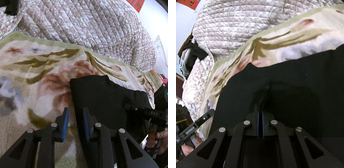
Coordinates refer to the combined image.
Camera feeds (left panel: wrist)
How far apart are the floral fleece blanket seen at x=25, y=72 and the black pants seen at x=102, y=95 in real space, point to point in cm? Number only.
19.2
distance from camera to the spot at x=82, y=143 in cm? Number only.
9.7
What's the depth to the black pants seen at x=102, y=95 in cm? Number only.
18.3
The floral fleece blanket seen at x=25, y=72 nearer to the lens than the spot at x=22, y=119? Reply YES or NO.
NO
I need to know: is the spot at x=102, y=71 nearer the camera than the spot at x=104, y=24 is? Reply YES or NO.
YES
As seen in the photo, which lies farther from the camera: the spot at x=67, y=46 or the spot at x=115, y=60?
spot at x=115, y=60
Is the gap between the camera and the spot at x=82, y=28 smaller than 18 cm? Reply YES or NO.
NO
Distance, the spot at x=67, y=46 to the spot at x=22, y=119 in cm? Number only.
34.0
